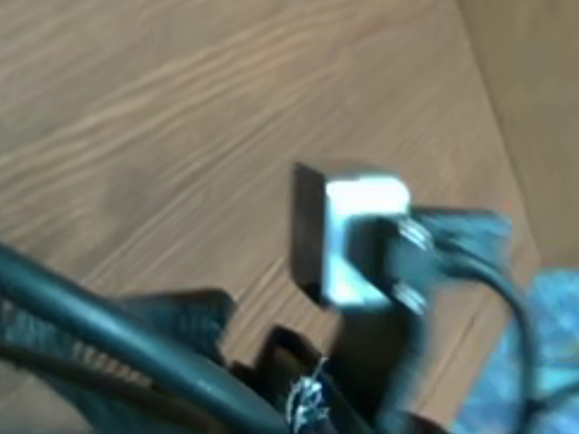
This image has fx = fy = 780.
What distance separates the spot at (22,46) from the camera (inches)? No need to be exact.
=> 17 inches.
What distance separates the spot at (96,77) from the camera (inches)? No need to be exact.
=> 18 inches.
What distance separates the spot at (372,268) from the camera (inches)? No need to be exact.
=> 9 inches.
